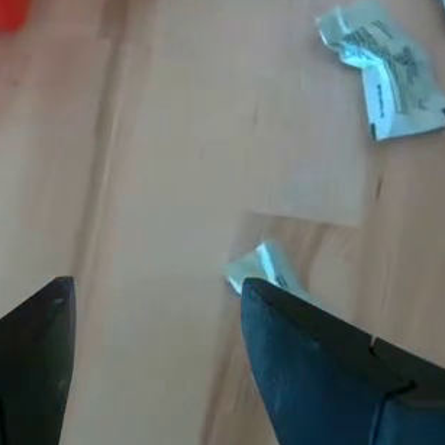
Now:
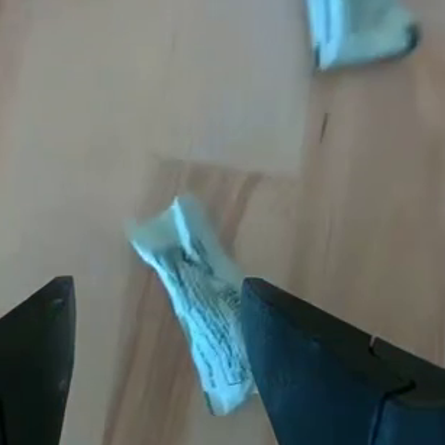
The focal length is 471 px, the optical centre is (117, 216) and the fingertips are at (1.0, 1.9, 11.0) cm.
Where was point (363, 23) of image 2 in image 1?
[409, 106]
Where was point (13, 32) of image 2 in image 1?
[127, 109]
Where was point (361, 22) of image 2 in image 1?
[408, 105]
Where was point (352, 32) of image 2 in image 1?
[401, 113]
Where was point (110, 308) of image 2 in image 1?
[208, 332]
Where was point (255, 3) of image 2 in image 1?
[321, 89]
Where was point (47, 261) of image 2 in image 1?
[156, 294]
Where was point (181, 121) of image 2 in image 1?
[263, 181]
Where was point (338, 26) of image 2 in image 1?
[389, 109]
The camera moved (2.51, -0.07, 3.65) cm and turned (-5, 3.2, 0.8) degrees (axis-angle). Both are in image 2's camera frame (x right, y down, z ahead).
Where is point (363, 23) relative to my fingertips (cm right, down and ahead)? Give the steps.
In image 1: (409, 106)
Lens distortion: small
With the camera's turn undone = (409, 106) rotated by (5, -3.2, -0.8) degrees = (379, 62)
Disparity in y = 62 - 23 = 39 px
Pixels from centre = 62 - 216 = -154 px
Depth = (focal length × move down - pixels from centre × move ahead) / disparity = (471 × (-0.07) - (-154) × 3.65) / 39 = (-32.97 - (-562.1)) / 39 = 529.13 / 39 = 13.6 cm
Right of the camera = (x - centre x) × depth / focal length = (363 - 117) × 13.6 / 471 = 7.1 cm
Down from the camera = (y - centre y) × depth / focal length = (23 - 216) × 13.6 / 471 = -5.6 cm
From the fingertips = (right, down, depth) - fingertips = (7.1, -5.6, 13.6) - (1.0, 1.9, 11.0) = (6.1, -7.5, 2.6) cm
Between the fingers? no
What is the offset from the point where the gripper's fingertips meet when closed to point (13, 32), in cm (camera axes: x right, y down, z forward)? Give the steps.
In image 1: (127, 109)
Lens distortion: small
With the camera's turn undone = (127, 109) rotated by (5, -3.2, -0.8) degrees = (99, 65)
Disparity in x = 99 - 13 = 86 px
Pixels from centre = 99 - 117 = -18 px
Depth = (focal length × move right - pixels from centre × move ahead) / disparity = (471 × 2.51 - (-18) × 3.65) / 86 = (1182.21 - (-65.7)) / 86 = 1247.91 / 86 = 14.5 cm
Right of the camera = (x - centre x) × depth / focal length = (13 - 117) × 14.5 / 471 = -3.2 cm
Down from the camera = (y - centre y) × depth / focal length = (32 - 216) × 14.5 / 471 = -5.7 cm
From the fingertips = (right, down, depth) - fingertips = (-3.2, -5.7, 14.5) - (1.0, 1.9, 11.0) = (-4.2, -7.6, 3.5) cm
Between the fingers? no
